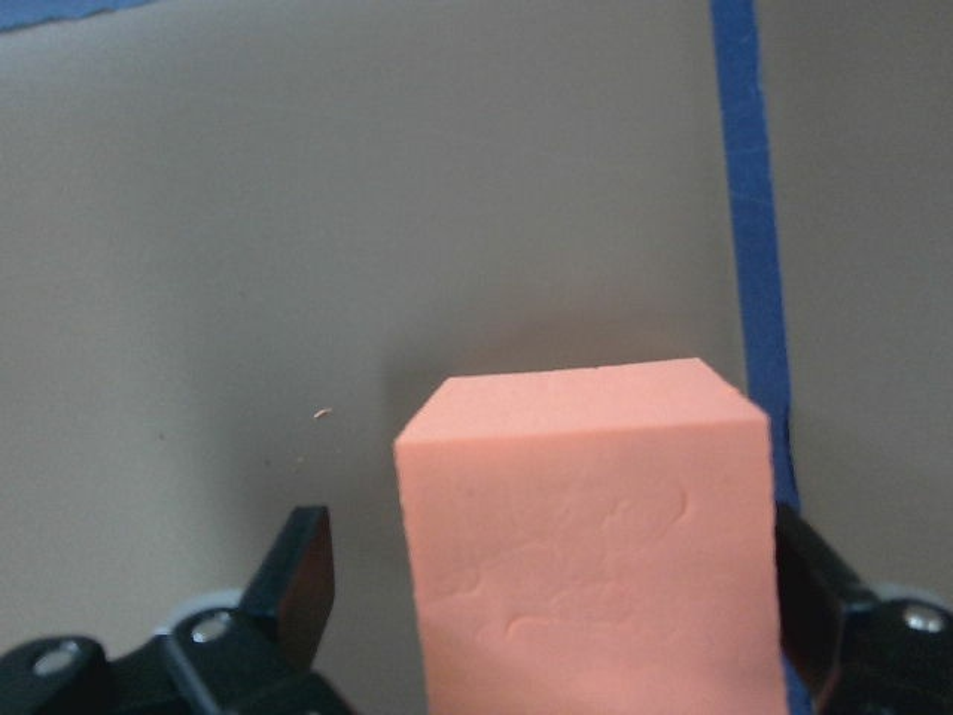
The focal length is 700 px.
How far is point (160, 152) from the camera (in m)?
0.174
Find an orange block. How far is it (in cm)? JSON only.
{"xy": [590, 507], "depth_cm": 11.5}
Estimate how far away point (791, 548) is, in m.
0.125
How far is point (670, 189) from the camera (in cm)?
16.5
